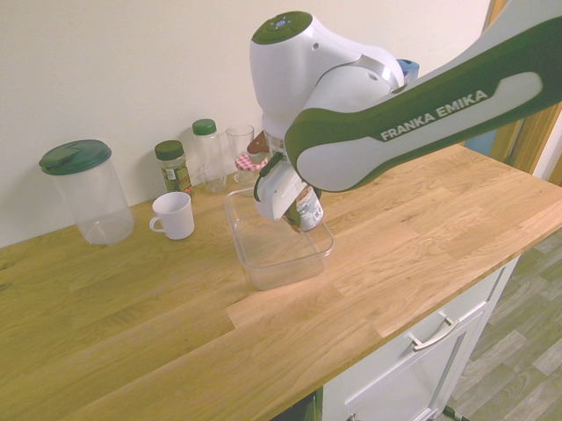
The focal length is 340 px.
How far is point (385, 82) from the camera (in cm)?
36.9
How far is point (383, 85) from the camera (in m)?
0.366
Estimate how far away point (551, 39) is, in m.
0.221
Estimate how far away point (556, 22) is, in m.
0.221
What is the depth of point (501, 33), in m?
0.241
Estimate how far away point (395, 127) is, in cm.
29.3
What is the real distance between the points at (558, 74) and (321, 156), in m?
0.183
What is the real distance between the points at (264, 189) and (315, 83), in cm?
16.1
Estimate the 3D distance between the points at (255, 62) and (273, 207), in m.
0.200
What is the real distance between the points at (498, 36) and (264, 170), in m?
0.299
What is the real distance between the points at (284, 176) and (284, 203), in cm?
5.3
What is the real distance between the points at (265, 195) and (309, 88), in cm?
16.2
